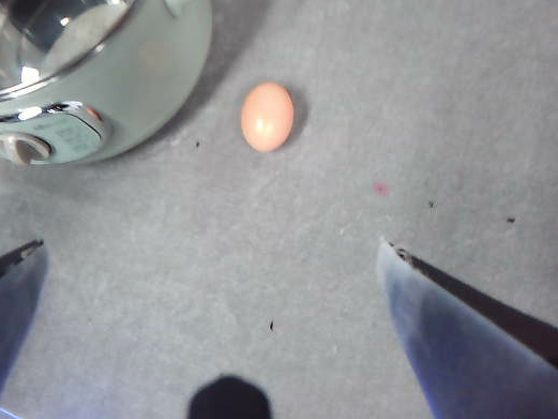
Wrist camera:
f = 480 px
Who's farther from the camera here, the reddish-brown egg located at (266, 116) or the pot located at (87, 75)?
reddish-brown egg
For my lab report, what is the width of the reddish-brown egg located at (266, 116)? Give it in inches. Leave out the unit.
1.7
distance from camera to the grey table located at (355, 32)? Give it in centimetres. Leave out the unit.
41.8
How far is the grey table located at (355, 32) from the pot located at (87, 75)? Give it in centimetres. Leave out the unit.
23.2
